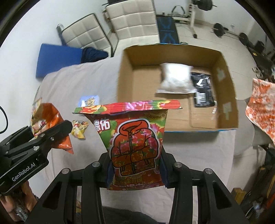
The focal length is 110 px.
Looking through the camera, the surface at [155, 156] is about 0.10 metres away.
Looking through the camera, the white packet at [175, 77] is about 0.29 metres away.
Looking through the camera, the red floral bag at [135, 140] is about 0.09 metres away.
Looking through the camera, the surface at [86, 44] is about 0.78 metres away.
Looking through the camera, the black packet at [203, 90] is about 0.30 metres away.
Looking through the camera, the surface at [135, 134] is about 0.09 metres away.
